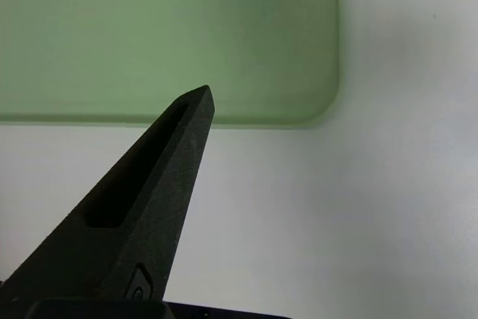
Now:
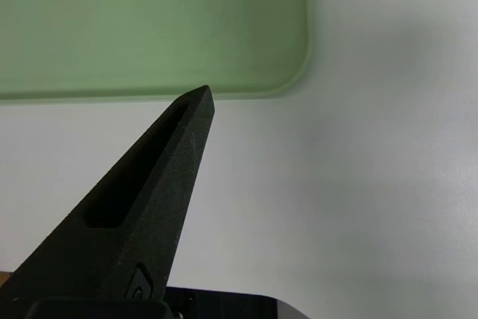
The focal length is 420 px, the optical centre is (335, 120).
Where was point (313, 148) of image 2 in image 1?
[333, 178]
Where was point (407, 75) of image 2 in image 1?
[424, 114]
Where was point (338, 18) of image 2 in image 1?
[362, 58]
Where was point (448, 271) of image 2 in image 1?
[457, 300]
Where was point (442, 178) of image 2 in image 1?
[454, 212]
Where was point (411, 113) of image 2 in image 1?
[427, 150]
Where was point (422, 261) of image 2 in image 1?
[433, 290]
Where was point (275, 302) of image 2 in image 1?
out of view
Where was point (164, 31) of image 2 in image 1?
[197, 62]
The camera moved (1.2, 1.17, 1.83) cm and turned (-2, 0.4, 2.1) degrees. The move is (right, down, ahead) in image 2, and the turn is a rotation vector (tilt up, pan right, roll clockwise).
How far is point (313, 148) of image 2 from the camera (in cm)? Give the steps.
In image 1: (333, 178)
Lens distortion: small
Without the rotation = (333, 178) rotated by (2, -0.4, -2.1) degrees = (332, 163)
Shift in x = 332 − 313 = 19 px
Pixels from centre = 332 − 335 = -3 px
Depth = (focal length × move right − pixels from centre × move ahead) / shift = (420 × 1.2 − (-3) × 1.83) / 19 = (504 − (-5.49)) / 19 = 509.49 / 19 = 26.8 cm
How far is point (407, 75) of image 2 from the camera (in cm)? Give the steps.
In image 1: (424, 114)
Lens distortion: small
Without the rotation = (424, 114) rotated by (2, -0.4, -2.1) degrees = (421, 96)
Shift in y = 96 − 75 = 21 px
Pixels from centre = 96 − 120 = -24 px
Depth = (focal length × move down − pixels from centre × move ahead) / shift = (420 × 1.17 − (-24) × 1.83) / 21 = (491.4 − (-43.92)) / 21 = 535.32 / 21 = 25.5 cm
